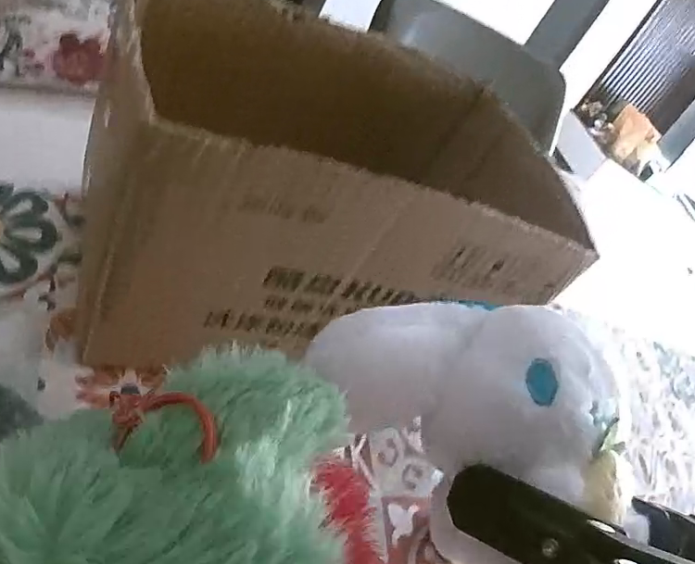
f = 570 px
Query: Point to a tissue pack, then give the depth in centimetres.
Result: I don't see a tissue pack.
Query: Is the separation between pixel (52, 507) and the camera under 10 cm? Reply YES or NO.
Result: YES.
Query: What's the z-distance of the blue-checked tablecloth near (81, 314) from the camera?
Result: I can't find the blue-checked tablecloth in this picture.
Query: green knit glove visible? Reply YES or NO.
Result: NO.
Query: What depth does the camera see pixel (492, 273) at?
Result: The depth is 26.7 cm.
Query: Give the pixel coordinates of an open cardboard box.
Result: (313, 180)
